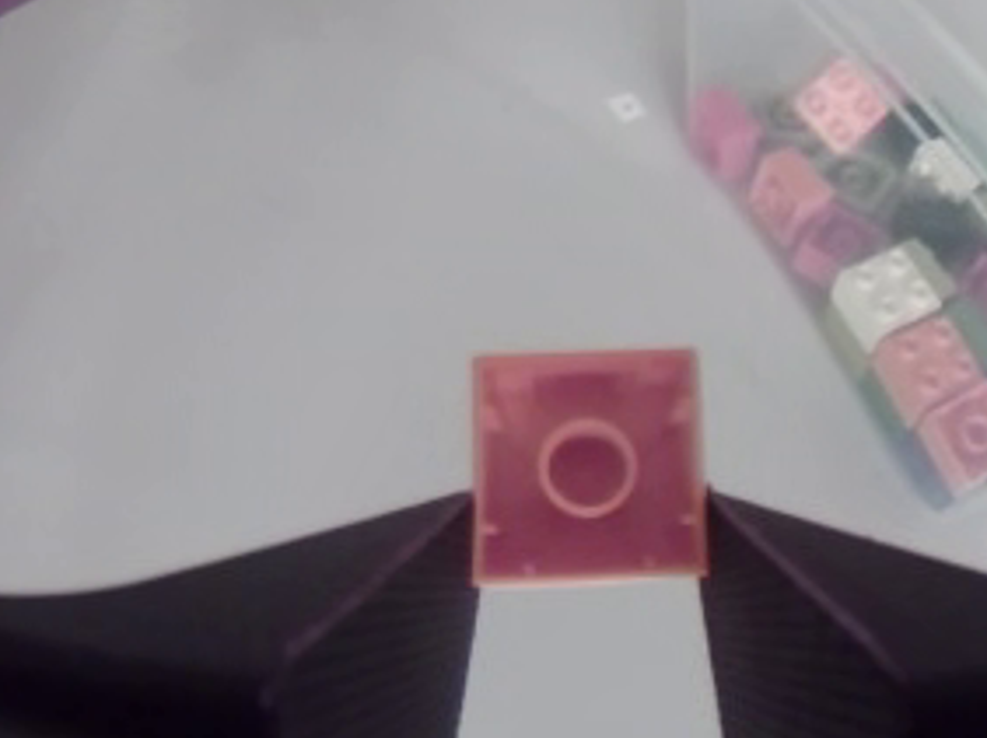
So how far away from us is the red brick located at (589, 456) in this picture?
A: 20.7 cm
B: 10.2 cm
B: 10.2 cm
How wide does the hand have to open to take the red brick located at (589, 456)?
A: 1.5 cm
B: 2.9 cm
B: 2.9 cm
